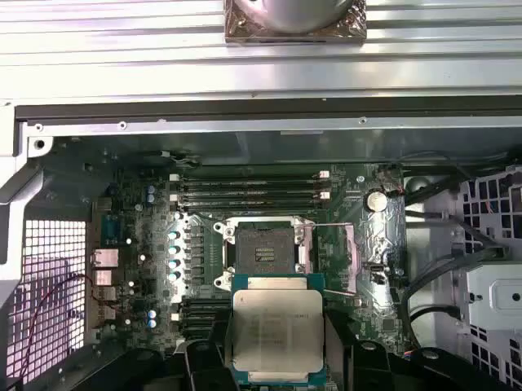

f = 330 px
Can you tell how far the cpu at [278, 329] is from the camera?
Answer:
Around 154 millimetres.
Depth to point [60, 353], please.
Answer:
Around 254 millimetres.
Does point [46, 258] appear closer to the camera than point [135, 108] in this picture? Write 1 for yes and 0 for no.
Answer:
0
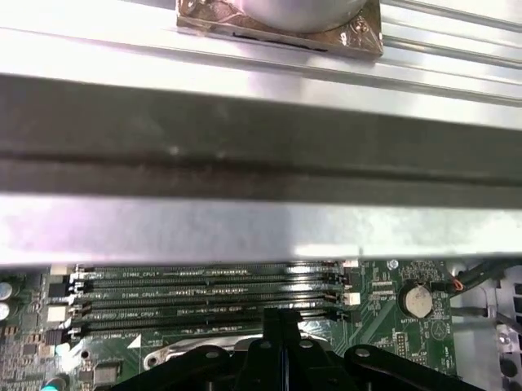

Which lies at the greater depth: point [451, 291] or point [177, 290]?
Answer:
Point [451, 291].
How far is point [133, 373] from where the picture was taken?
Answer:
Around 162 millimetres.
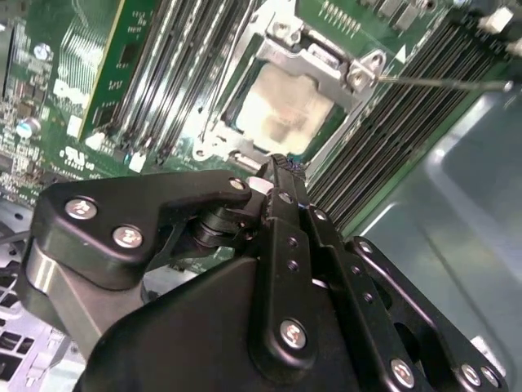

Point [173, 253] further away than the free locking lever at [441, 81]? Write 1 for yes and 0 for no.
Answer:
0
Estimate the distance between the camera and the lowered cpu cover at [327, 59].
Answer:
Around 157 millimetres.
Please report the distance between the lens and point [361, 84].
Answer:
Around 169 millimetres.
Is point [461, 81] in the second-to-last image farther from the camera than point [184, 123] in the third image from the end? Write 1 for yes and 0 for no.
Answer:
1
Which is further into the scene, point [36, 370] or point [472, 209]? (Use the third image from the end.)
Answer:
Point [472, 209].
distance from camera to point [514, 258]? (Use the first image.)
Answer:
Around 261 millimetres.
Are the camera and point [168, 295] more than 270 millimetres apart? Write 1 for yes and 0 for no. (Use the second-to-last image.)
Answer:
0
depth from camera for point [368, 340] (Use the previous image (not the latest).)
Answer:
Around 197 millimetres.
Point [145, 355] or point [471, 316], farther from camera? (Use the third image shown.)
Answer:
Point [471, 316].
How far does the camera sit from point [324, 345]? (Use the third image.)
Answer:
Around 73 millimetres.
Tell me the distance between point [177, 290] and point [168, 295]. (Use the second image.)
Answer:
Around 5 millimetres.
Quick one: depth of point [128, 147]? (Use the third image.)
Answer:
Around 177 millimetres.
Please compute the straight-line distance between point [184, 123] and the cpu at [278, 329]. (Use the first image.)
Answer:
Around 123 millimetres.
